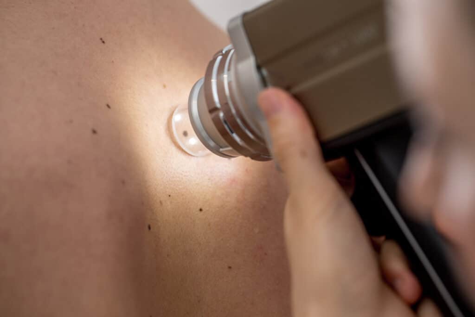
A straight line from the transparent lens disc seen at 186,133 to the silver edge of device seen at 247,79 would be 9.2 centimetres long.
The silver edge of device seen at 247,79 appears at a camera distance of 19.7 centimetres.
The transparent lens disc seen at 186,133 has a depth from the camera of 28.1 centimetres.
